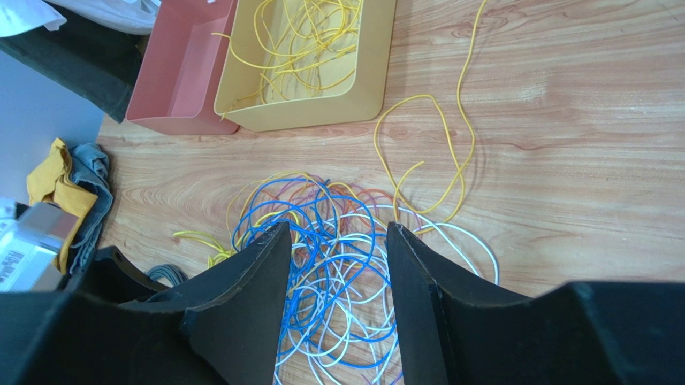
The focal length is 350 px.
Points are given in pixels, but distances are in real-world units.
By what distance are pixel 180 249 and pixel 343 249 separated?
0.25 m

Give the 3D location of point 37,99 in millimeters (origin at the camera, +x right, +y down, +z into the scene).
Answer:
(-564, -172, 640)

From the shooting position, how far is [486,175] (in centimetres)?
26.9

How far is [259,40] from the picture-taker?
43.5 centimetres

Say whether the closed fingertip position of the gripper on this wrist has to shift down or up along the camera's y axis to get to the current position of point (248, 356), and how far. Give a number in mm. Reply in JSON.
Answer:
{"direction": "down", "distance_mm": 23}

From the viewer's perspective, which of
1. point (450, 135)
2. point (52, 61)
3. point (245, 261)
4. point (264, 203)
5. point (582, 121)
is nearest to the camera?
point (245, 261)

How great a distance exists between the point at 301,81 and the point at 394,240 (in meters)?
0.32

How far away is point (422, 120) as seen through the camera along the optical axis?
0.31 meters

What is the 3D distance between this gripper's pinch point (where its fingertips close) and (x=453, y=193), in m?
0.16

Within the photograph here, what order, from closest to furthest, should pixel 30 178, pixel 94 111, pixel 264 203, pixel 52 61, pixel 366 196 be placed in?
pixel 366 196 → pixel 264 203 → pixel 52 61 → pixel 30 178 → pixel 94 111

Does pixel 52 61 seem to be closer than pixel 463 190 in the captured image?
No

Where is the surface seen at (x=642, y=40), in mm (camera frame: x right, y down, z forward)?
(209, -104, 235)

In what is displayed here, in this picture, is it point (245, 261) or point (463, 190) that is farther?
point (463, 190)

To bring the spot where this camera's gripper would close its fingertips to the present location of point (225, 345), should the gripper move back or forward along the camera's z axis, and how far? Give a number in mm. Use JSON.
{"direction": "back", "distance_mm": 81}

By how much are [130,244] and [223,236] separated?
0.21m

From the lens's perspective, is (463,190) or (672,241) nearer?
(672,241)

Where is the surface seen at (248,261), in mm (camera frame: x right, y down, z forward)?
(-26, 20, 100)

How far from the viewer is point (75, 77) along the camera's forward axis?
482mm

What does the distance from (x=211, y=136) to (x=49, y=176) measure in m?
0.32

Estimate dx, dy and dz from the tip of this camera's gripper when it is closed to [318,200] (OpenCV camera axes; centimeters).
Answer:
(-1.9, -0.8, 19.5)

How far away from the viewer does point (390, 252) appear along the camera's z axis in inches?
5.25

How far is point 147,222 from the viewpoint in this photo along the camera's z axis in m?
0.51

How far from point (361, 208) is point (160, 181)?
0.35 m

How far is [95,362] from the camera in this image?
3.8cm

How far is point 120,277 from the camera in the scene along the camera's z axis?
0.854 ft

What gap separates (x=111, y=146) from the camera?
0.63 metres

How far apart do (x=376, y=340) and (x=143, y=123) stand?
428mm
